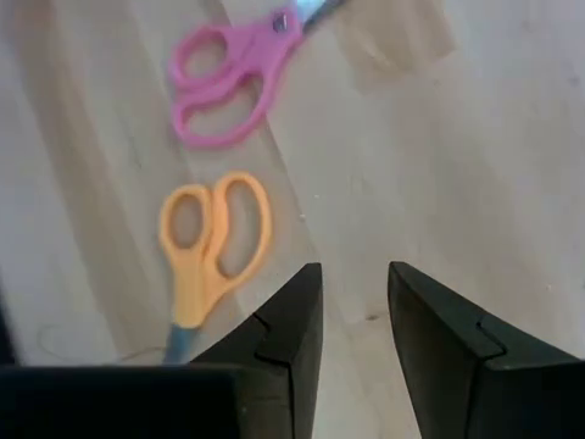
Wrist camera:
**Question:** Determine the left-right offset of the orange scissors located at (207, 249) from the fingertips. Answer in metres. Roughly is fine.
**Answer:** 0.07 left

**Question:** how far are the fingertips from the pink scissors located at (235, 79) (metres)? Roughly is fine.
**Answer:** 0.12

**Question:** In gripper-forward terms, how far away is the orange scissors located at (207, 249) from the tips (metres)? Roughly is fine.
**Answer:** 0.08

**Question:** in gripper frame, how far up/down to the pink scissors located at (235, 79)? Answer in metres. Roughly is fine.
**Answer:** 0.05 up

